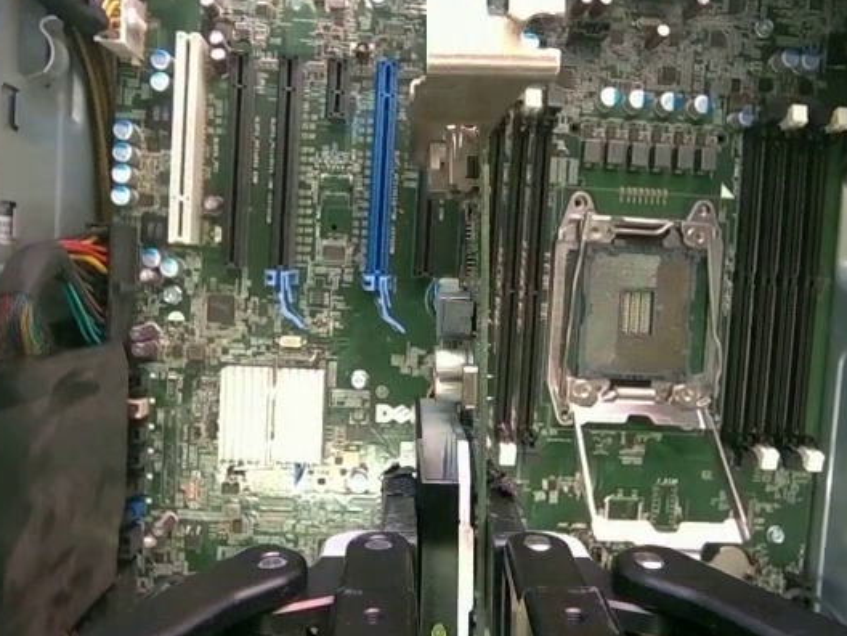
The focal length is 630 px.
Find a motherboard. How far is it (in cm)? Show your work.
Position in the image: (305, 246)
Edges: (142, 270), (830, 278)
Apparent size = √((830 − 142)² + (278 − 270)²) = 688 px
Actual size ≈ 30.3 cm
Distance = focal length × actual size ÷ apparent size = 630 × 30.3 ÷ 688 = 27.7 cm
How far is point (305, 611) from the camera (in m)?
0.093
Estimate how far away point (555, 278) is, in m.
0.277
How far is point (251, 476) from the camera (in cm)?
27.7
